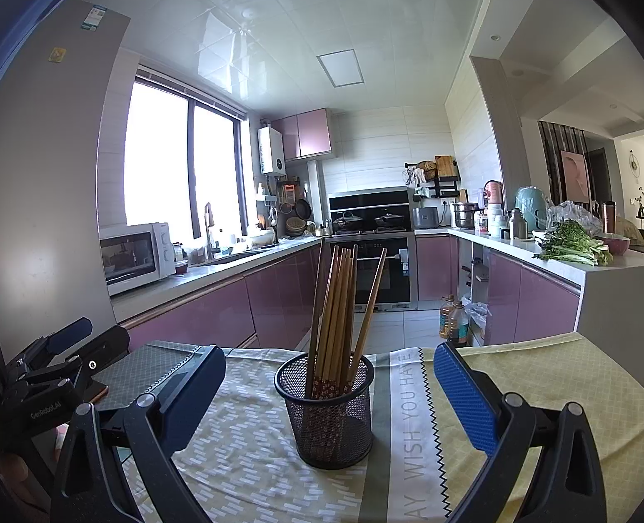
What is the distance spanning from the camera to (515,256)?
2.652ft

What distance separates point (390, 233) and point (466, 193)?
1.00 metres

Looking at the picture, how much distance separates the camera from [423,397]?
274mm

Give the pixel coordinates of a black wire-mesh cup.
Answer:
(328,408)

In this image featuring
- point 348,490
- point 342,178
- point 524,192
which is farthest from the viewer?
point 342,178

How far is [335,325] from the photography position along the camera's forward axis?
24.6cm

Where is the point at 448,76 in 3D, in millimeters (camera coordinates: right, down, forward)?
(1202, -1814, 1768)

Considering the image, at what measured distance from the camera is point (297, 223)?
2.93 m

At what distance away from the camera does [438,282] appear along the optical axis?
7.590 feet

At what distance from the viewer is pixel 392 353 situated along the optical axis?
388 millimetres

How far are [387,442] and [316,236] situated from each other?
254.3 centimetres

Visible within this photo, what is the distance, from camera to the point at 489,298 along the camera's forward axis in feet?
4.05

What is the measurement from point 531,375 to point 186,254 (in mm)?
1729

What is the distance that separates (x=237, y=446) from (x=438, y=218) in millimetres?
2861

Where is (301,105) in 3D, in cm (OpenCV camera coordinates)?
(-23.4, -173.6, 245.9)

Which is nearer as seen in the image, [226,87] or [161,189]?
[161,189]

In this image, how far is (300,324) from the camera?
1917 mm
